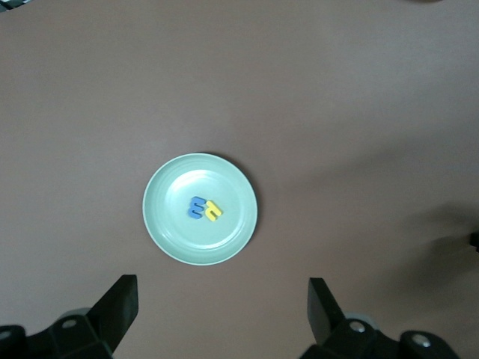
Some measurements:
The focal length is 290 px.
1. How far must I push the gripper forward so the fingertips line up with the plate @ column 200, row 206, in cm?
Approximately 35.5 cm
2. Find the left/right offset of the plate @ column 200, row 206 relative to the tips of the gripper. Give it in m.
Left by 0.065 m
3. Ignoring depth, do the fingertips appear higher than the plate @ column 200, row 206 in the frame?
No
